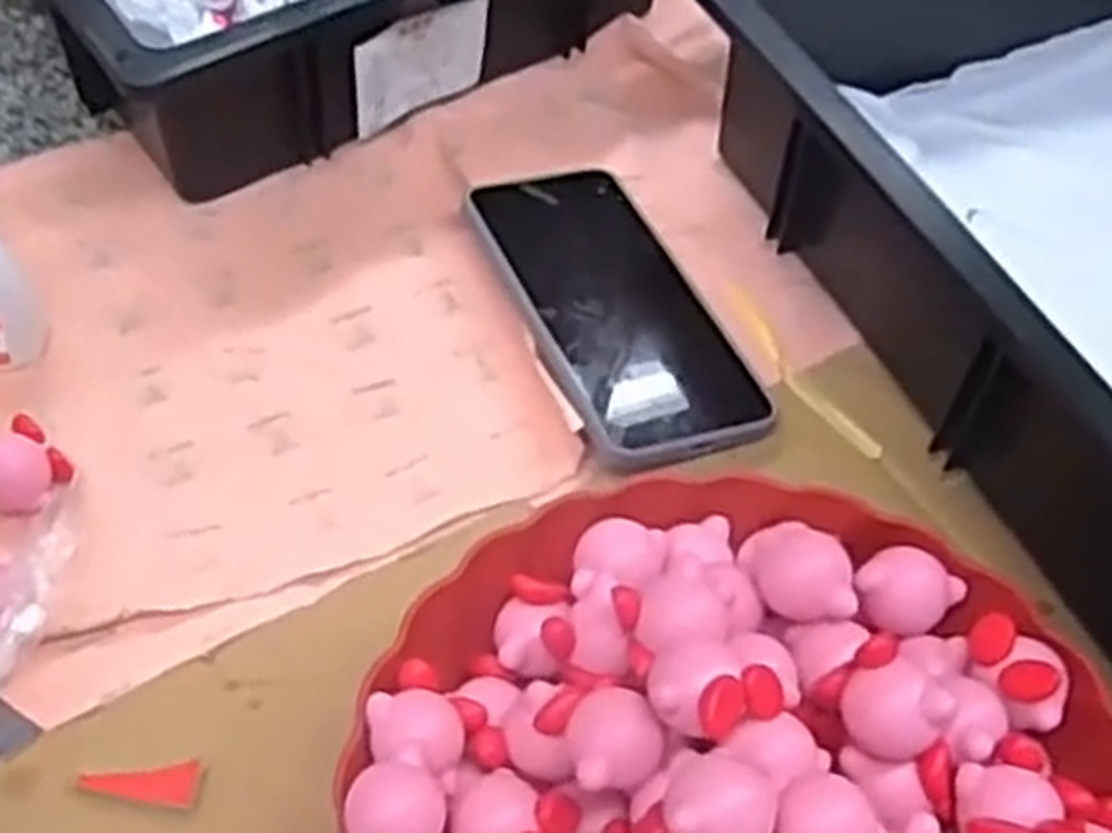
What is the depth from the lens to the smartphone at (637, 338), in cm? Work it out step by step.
Edges: (516, 181), (701, 455)
True span across the view ~ 14.1 cm
Span in pixels = sqrt((701 - 516)**2 + (455 - 181)**2) = 331 px
Focal length ~ 1310 px
Depth = focal length * true span / span in pixels = 1310 * 14.1 / 331 = 55.8 cm
